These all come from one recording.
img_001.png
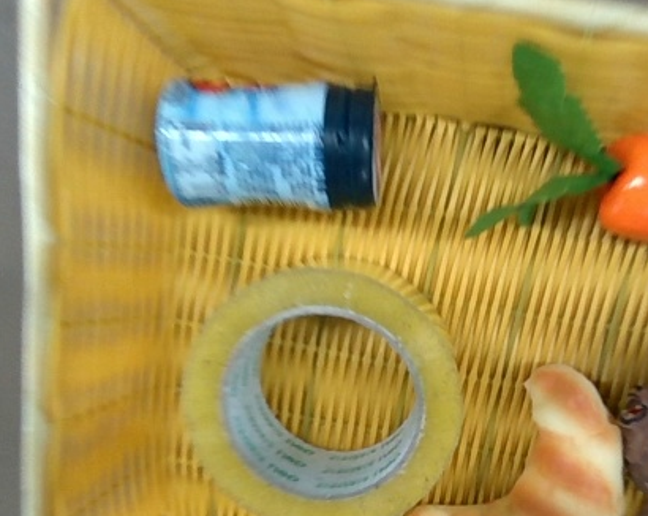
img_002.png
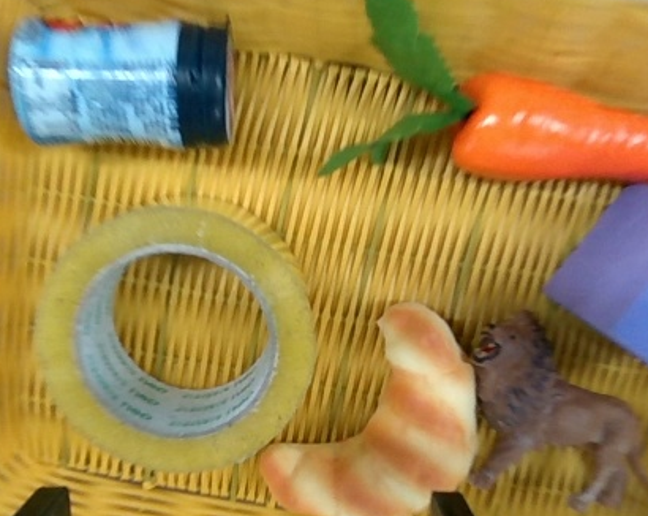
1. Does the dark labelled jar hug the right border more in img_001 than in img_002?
Yes.
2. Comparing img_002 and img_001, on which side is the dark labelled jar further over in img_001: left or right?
Right.
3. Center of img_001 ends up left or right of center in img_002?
Left.
